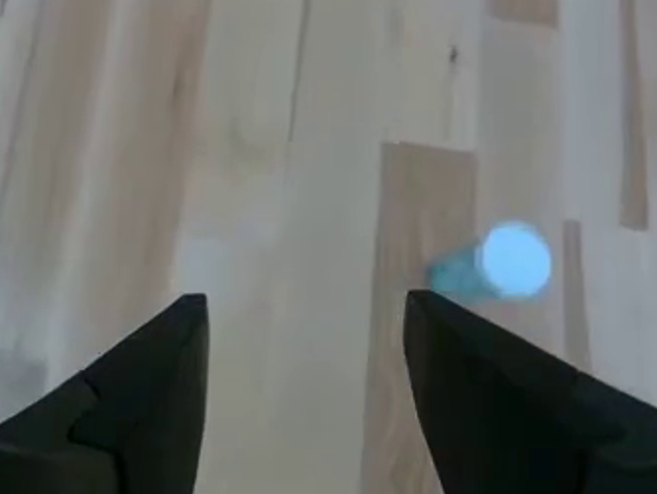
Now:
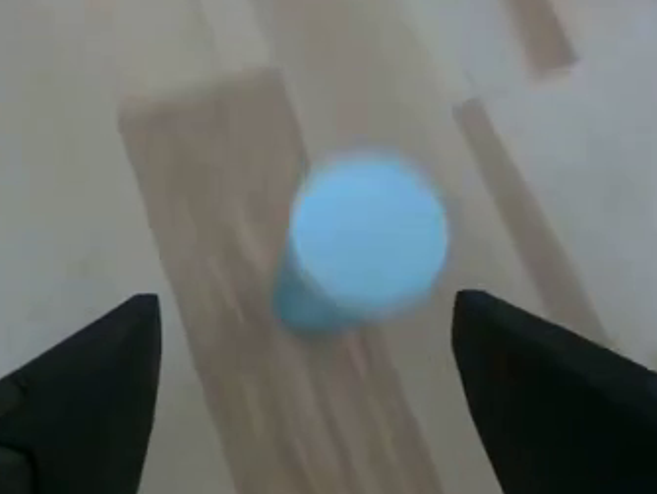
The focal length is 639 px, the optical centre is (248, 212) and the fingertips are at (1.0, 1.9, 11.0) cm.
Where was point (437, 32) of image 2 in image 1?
[575, 175]
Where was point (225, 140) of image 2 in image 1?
[433, 182]
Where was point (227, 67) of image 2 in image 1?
[450, 143]
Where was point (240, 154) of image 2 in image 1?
[439, 193]
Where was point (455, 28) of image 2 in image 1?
[586, 178]
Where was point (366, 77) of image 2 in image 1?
[524, 182]
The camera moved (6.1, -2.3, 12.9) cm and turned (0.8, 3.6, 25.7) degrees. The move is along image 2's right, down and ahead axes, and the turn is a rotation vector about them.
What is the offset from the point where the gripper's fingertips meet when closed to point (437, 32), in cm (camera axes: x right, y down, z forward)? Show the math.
In image 1: (575, 175)
Lens distortion: small
Corrected for the turn = (575, 175) rotated by (-0.8, -3.6, -25.7) degrees = (482, 59)
Shift in x = 482 − 437 = 45 px
Pixels from centre = 482 − 248 = 234 px
Depth = (focal length × move right − pixels from centre × move ahead) ÷ shift = (639 × 6.1 − 234 × 12.9) ÷ 45 = (3897.9 − 3018.6) ÷ 45 = 879.3 ÷ 45 = 19.5 cm
Right of the camera = (x − centre x) × depth ÷ focal length = (437 − 248) × 19.5 ÷ 639 = 5.8 cm
Down from the camera = (y − centre y) × depth ÷ focal length = (32 − 212) × 19.5 ÷ 639 = -5.5 cm
From the fingertips = (right, down, depth) − fingertips = (5.8, -5.5, 19.5) − (1.0, 1.9, 11.0) = (4.8, -7.4, 8.5) cm
Between the fingers? no
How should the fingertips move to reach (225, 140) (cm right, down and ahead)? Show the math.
In image 1: (433, 182)
Lens distortion: small
Corrected for the turn = (433, 182) rotated by (-0.8, -3.6, -25.7) degrees = (363, 124)
Shift in x = 363 − 225 = 138 px
Pixels from centre = 363 − 248 = 115 px
Depth = (focal length × move right − pixels from centre × move ahead) ÷ shift = (639 × 6.1 − 115 × 12.9) ÷ 138 = (3897.9 − 1483.5) ÷ 138 = 2414.4 ÷ 138 = 17.5 cm
Right of the camera = (x − centre x) × depth ÷ focal length = (225 − 248) × 17.5 ÷ 639 = -0.6 cm
Down from the camera = (y − centre y) × depth ÷ focal length = (140 − 212) × 17.5 ÷ 639 = -2.0 cm
From the fingertips = (right, down, depth) − fingertips = (-0.6, -2.0, 17.5) − (1.0, 1.9, 11.0) = (-1.6, -3.9, 6.5) cm
Between the fingers? no
